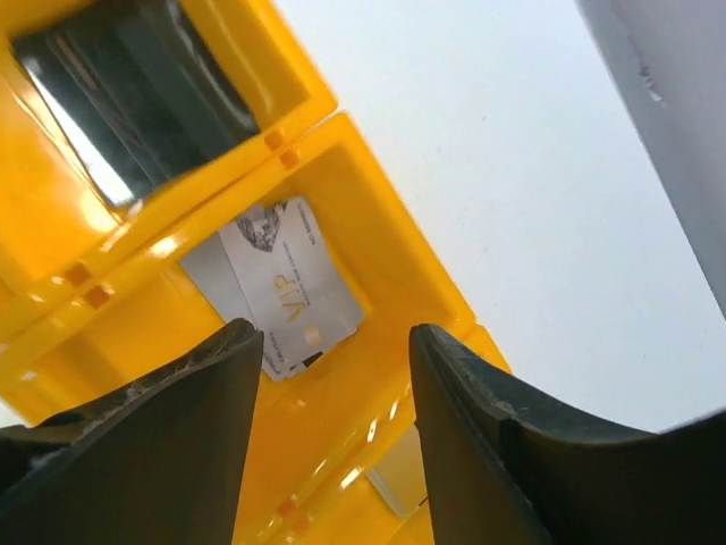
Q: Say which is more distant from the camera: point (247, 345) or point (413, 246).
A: point (413, 246)
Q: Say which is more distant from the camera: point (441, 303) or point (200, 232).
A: point (441, 303)
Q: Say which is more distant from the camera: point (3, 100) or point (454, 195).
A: point (454, 195)
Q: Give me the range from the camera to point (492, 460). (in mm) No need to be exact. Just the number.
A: 76
